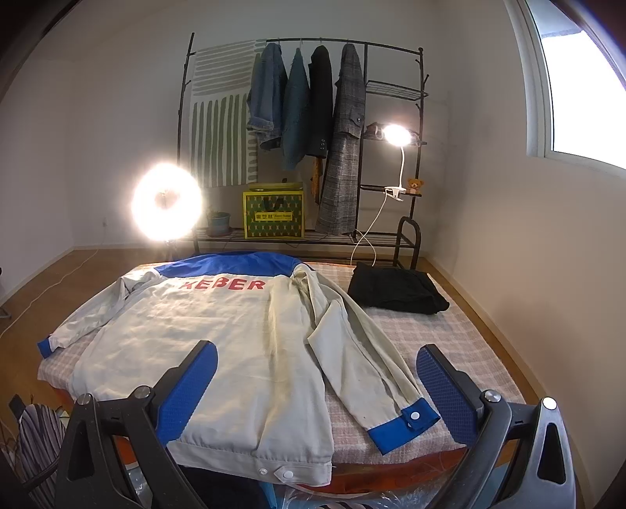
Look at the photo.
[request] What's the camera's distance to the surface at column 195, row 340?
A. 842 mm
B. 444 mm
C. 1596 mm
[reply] B.
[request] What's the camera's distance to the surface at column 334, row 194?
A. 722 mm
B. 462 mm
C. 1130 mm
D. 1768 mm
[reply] C.
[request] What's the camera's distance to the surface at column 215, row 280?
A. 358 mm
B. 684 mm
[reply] B.
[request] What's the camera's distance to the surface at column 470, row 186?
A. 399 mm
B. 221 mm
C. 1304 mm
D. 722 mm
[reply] C.
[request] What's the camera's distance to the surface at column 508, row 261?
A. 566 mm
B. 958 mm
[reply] B.
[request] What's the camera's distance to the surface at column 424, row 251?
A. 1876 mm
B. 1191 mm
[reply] A.
